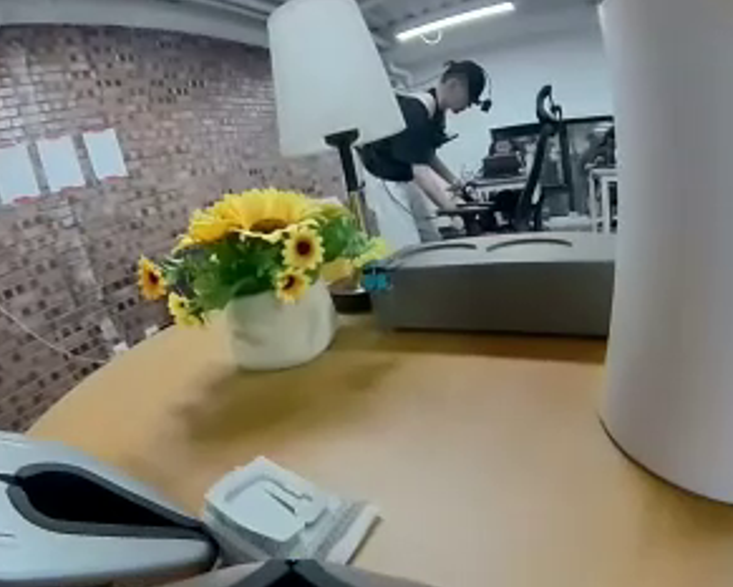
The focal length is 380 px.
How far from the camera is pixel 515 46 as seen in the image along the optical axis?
13.384ft

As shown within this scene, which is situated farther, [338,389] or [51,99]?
[51,99]

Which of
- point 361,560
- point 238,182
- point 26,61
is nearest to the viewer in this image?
point 361,560

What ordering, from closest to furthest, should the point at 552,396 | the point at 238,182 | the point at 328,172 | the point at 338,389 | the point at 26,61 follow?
the point at 552,396, the point at 338,389, the point at 26,61, the point at 238,182, the point at 328,172

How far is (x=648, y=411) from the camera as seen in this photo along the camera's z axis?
0.16m

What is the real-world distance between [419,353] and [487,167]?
392.8 cm

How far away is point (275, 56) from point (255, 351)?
351mm

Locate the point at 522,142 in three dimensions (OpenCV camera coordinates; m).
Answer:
(1.847, -1.809, 4.471)

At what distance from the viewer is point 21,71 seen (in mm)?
1459

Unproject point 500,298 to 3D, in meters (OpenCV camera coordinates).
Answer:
(0.115, 0.002, 0.331)

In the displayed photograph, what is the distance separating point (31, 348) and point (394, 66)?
4685mm

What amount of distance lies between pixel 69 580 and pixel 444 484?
0.17 metres

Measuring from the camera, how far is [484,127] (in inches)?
178.51

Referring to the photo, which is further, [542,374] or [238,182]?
[238,182]

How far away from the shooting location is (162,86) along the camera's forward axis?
2.29 m

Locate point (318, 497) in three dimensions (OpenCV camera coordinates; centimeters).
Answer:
(-2.0, 9.2, 15.6)

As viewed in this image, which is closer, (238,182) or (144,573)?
(144,573)

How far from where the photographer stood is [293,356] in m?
0.35

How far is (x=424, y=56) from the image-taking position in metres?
4.45

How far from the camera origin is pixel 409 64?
455.0cm

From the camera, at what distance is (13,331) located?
1394mm

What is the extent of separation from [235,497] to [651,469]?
20.5cm

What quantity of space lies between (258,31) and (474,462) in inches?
150.45
